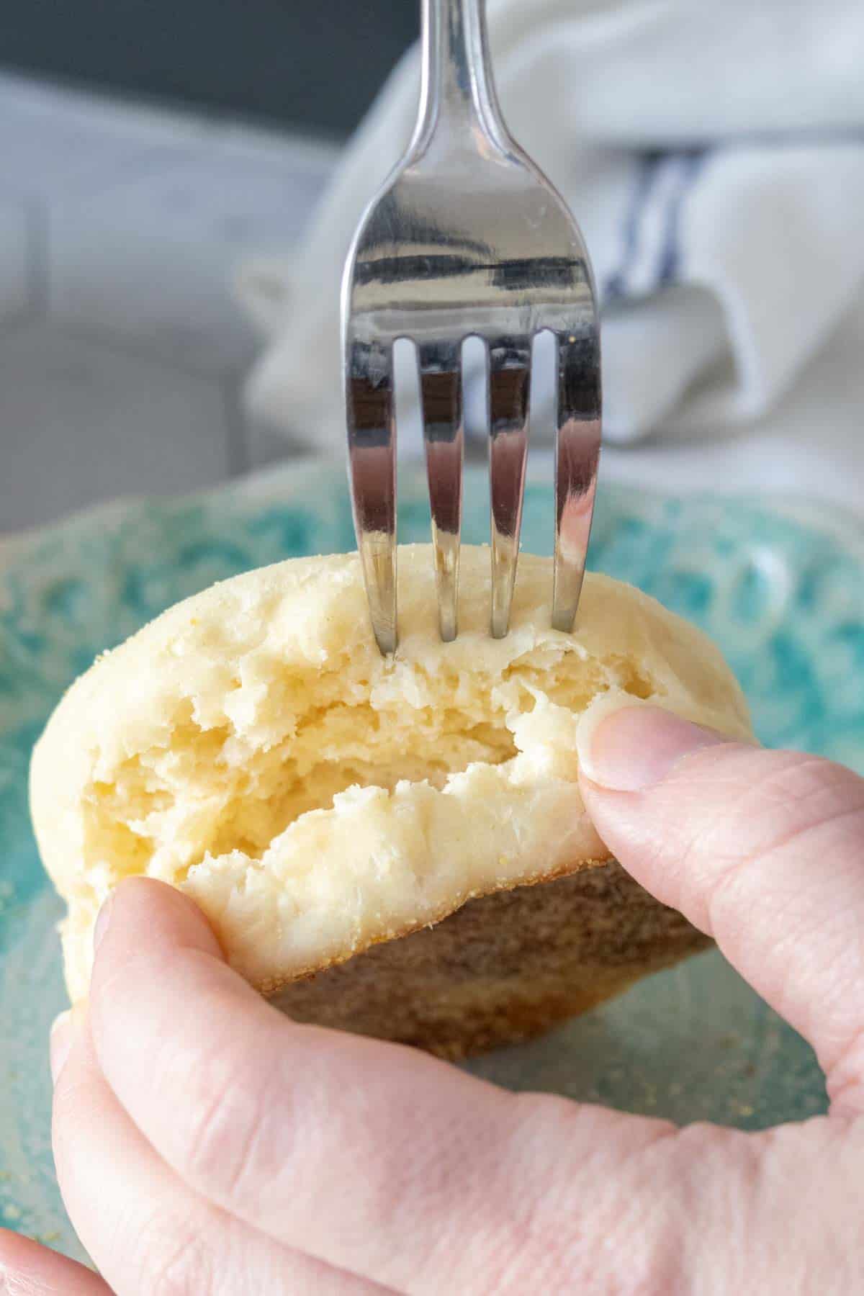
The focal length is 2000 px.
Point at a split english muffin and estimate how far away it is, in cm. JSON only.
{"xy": [374, 795], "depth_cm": 22.1}
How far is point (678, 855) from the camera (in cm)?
21.0
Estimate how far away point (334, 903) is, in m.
0.217
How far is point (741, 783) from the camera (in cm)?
20.8
